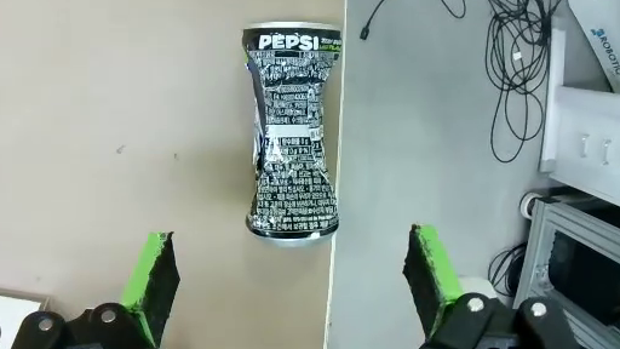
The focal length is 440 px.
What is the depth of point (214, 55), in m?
0.243
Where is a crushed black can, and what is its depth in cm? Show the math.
Location: (292, 56)
Edge pixels: (291, 22), (291, 245)
Apparent size = 245 - 22 = 223 px
Physical size: about 10.6 cm
Distance from the camera = focal length * physical size / apparent size = 440 * 10.6 / 223 = 20.9 cm
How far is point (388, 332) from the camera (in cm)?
129.2
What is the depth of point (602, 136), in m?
1.013
